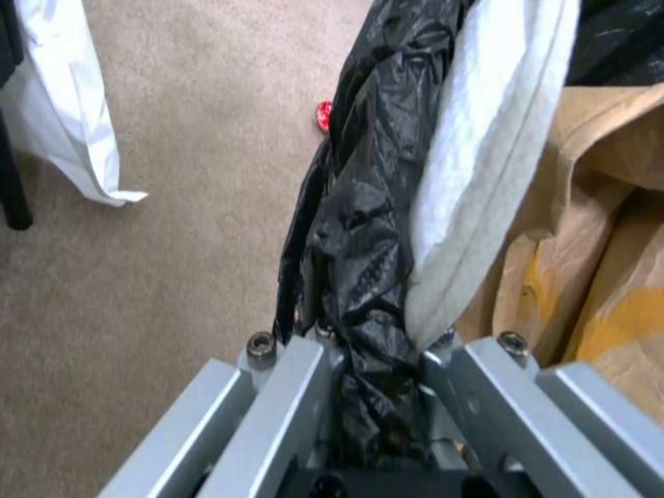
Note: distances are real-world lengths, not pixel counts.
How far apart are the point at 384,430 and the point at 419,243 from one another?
0.127 ft

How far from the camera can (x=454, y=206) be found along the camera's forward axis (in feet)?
0.30

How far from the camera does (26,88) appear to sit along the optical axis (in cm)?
37.4

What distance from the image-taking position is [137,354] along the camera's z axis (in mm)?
460

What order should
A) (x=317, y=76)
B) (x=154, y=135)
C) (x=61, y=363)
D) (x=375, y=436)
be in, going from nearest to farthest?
(x=375, y=436) → (x=61, y=363) → (x=154, y=135) → (x=317, y=76)

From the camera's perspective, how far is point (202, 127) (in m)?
0.69

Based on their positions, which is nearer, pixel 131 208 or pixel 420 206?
pixel 420 206

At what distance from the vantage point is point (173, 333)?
0.49 meters

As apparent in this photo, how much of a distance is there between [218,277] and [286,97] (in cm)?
43.2

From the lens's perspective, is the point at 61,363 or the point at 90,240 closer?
the point at 61,363

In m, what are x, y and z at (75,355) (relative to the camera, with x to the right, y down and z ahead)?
(-0.328, 0.104, 0.428)

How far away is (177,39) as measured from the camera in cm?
76.1

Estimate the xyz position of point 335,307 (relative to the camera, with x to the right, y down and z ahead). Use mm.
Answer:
(1, 13, 95)

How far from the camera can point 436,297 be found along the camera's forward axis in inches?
3.66

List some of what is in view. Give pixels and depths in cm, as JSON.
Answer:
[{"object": "folded liner", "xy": [360, 277], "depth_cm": 9.3}]

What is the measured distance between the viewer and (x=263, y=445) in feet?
0.21

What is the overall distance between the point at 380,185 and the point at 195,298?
496 millimetres
